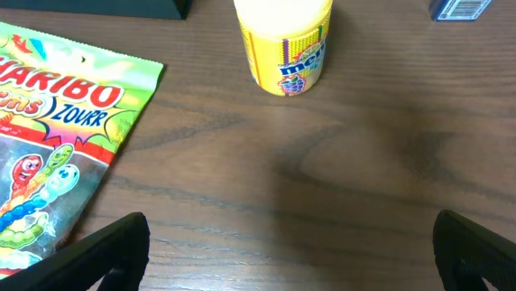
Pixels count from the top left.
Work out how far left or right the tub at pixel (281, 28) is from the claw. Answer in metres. Left by 0.003 meters
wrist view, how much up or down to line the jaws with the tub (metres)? Up by 0.054 meters
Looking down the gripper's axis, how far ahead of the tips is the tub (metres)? ~0.092 meters
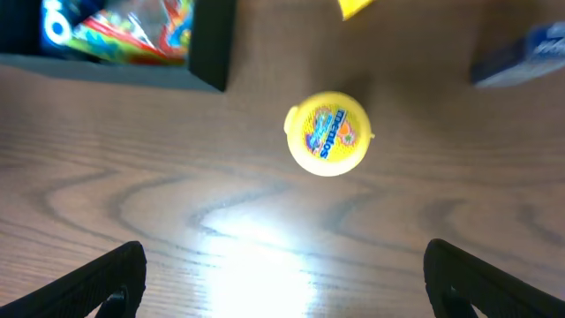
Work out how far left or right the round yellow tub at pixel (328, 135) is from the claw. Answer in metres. Right by 0.031 meters
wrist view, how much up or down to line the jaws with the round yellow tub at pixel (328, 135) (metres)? Up by 0.007 meters
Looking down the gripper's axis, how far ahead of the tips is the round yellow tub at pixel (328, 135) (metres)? ~0.103 meters
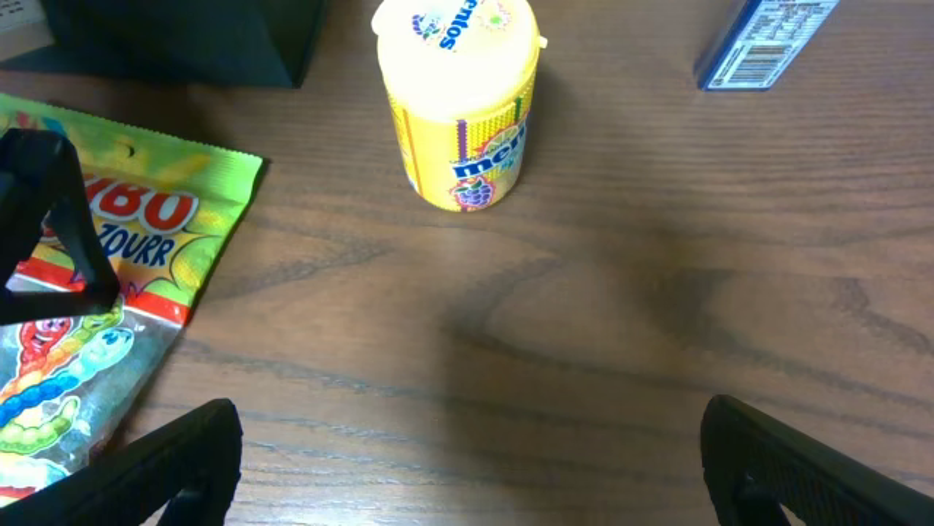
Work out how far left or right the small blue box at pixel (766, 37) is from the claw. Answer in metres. Right by 0.140 meters
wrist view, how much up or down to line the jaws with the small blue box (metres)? Up by 0.075 meters
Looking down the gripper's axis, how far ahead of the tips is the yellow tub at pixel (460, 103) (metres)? ~0.092 meters
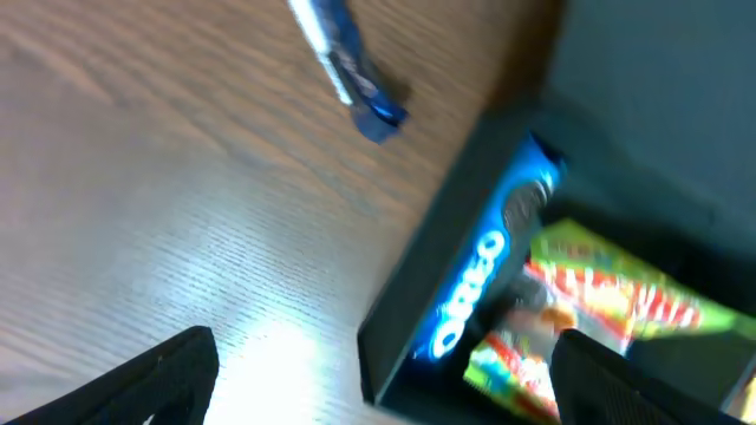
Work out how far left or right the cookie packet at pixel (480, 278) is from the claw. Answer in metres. Right by 0.059 meters
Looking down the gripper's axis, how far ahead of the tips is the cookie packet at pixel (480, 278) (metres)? ~0.116 meters
